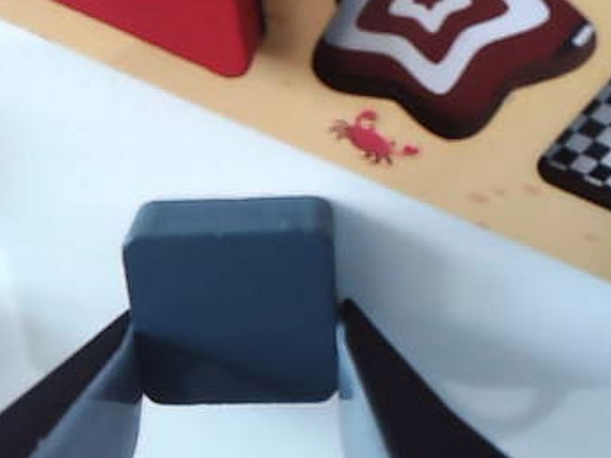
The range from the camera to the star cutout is 0.100 m.
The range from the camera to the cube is 0.119 m.
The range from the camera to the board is 0.102 m.
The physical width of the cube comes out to 0.031 m.
